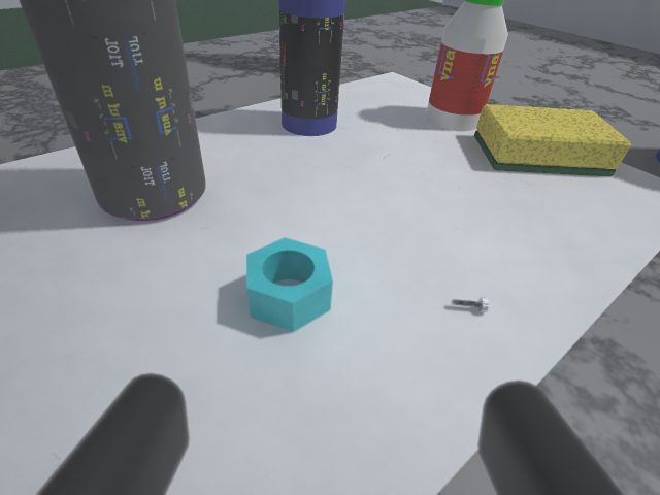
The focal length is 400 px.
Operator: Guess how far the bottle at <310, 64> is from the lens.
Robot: About 11.9 in from the camera.
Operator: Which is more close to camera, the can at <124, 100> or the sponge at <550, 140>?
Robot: Looks like the can.
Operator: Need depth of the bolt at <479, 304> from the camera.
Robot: Roughly 7.8 in from the viewpoint.
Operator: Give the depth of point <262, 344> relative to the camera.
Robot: Roughly 7.1 in.
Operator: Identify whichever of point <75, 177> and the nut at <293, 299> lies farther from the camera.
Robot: That's point <75, 177>.
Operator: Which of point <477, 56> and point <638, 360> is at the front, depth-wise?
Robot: Going with point <638, 360>.
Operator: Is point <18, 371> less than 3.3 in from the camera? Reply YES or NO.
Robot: NO
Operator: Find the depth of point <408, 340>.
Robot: Depth: 7.3 in.
